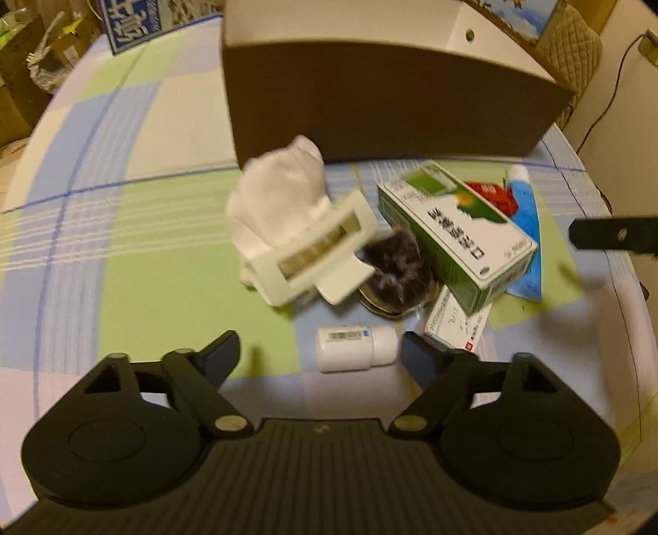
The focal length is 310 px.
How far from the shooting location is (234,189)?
242 millimetres

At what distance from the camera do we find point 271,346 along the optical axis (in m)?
0.192

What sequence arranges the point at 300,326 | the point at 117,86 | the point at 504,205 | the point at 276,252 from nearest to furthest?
the point at 276,252 < the point at 300,326 < the point at 504,205 < the point at 117,86

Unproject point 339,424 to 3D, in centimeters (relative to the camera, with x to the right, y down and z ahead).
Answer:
(0.4, 3.6, 6.1)

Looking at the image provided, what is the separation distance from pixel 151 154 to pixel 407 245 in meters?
0.245

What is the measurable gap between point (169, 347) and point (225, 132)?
7.95 inches

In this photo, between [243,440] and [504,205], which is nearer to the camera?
[243,440]

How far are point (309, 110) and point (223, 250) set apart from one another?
4.72 inches

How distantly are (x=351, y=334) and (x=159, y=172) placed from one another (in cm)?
21.6

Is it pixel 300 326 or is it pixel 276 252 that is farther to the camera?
pixel 300 326

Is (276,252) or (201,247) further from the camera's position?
(201,247)

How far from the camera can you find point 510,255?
159 mm

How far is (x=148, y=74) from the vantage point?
0.306 meters

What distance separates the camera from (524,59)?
0.251 meters

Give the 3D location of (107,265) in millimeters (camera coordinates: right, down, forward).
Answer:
(-172, 3, 202)

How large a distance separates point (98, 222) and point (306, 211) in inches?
7.33

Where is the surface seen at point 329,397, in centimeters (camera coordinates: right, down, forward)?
(0.5, 8.6, 18.1)

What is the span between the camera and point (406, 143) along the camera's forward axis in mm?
255

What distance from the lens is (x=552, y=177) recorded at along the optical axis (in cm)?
30.2

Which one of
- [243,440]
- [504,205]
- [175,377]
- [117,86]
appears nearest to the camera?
[243,440]

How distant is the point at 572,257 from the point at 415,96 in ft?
0.781

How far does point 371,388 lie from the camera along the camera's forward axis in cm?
18.6

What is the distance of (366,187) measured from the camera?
25.7 cm
